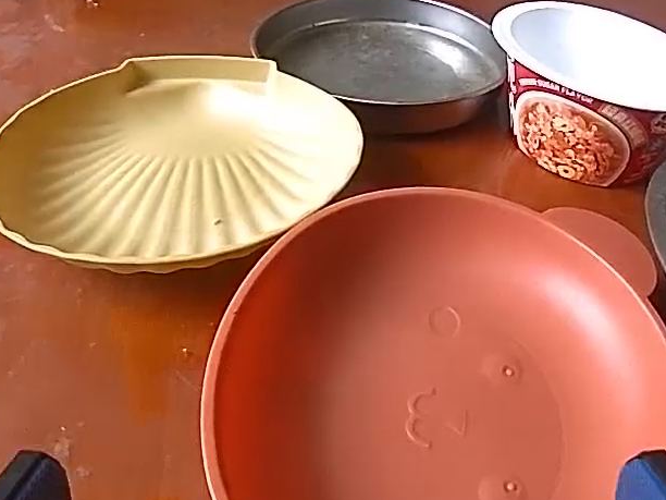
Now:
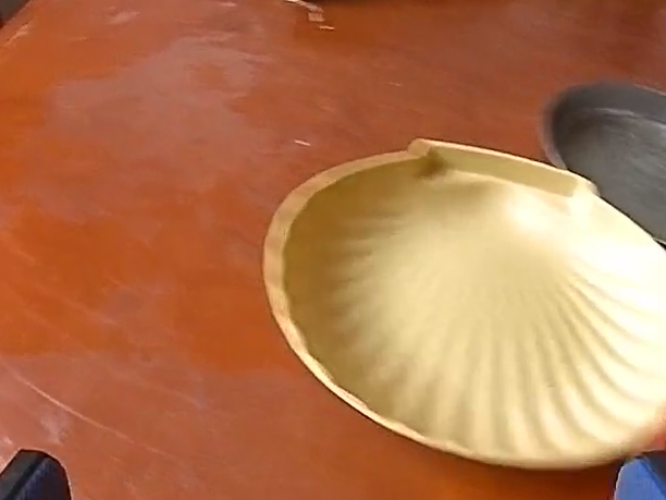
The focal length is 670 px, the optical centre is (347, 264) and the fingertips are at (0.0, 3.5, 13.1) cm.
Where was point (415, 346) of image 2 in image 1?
[104, 212]
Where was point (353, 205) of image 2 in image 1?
[62, 119]
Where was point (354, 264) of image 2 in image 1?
[63, 165]
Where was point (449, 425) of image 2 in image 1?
[122, 255]
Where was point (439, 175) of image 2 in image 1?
[145, 86]
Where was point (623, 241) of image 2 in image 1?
[303, 103]
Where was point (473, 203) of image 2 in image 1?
[178, 102]
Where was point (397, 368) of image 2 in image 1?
[87, 228]
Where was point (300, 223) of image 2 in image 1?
[7, 137]
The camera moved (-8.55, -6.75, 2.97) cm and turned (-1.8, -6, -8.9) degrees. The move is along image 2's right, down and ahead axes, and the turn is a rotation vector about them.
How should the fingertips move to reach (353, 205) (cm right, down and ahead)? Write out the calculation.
Match in image 1: (62, 119)
Lens distortion: too large to triangulate
Depth ≈ 24.9 cm
Right of the camera = (x - centre x) · depth / focal length = (353 - 347) · 24.9 / 670 = 0.2 cm
Down from the camera = (y - centre y) · depth / focal length = (205 - 264) · 24.9 / 670 = -2.2 cm
From the fingertips = (right, down, depth) - fingertips = (0.2, -2.2, 24.9) - (0.0, 3.5, 13.1) = (0.2, -5.7, 11.8) cm
If I closed now, would that point be between the fingertips? no
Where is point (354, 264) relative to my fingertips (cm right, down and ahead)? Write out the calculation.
Match in image 1: (63, 165)
Lens distortion: too large to triangulate
Depth ≈ 24.2 cm
Right of the camera = (x - centre x) · depth / focal length = (354 - 347) · 24.2 / 670 = 0.3 cm
Down from the camera = (y - centre y) · depth / focal length = (264 - 264) · 24.2 / 670 = 0.0 cm
From the fingertips = (right, down, depth) - fingertips = (0.3, 0.0, 24.2) - (0.0, 3.5, 13.1) = (0.3, -3.5, 11.1) cm
If I closed now, would that point be between the fingertips? no
